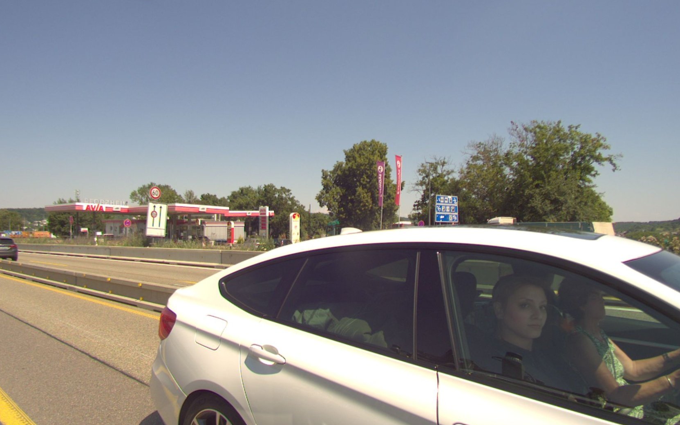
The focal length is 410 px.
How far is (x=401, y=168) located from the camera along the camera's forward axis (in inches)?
1394

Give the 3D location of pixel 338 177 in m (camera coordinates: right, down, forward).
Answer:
(-0.17, -3.42, 41.39)

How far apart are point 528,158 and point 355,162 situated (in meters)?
17.7

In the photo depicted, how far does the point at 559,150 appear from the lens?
4350 centimetres

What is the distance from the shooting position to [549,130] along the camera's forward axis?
43876mm

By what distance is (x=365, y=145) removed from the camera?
4095cm

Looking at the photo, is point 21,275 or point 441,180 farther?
point 441,180

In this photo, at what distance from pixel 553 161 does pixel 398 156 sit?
20.0m

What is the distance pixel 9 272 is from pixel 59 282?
217 inches

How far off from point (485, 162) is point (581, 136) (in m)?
9.94

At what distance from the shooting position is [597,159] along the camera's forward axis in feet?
155

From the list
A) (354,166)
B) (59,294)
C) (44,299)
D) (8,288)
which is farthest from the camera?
(354,166)

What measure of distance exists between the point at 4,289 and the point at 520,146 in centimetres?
4583

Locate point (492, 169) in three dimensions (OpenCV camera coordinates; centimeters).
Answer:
(1900, -515, 5254)

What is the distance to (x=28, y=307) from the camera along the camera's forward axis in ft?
25.4

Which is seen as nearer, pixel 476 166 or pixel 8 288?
pixel 8 288

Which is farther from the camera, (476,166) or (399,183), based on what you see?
(476,166)

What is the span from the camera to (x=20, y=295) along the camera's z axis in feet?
30.7

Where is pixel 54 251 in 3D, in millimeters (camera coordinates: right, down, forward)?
(-23130, 3088, 31664)

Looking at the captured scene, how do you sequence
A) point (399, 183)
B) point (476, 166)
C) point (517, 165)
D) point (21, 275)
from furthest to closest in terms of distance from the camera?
1. point (476, 166)
2. point (517, 165)
3. point (399, 183)
4. point (21, 275)

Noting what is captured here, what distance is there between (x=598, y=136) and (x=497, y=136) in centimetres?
1074

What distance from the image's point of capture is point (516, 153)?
1724 inches

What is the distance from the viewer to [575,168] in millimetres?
47881
